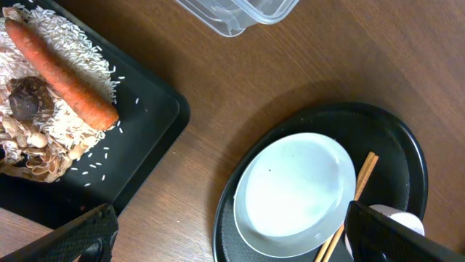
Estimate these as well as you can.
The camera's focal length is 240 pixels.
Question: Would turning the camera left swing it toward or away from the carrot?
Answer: Toward

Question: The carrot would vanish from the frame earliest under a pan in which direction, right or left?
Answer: Right

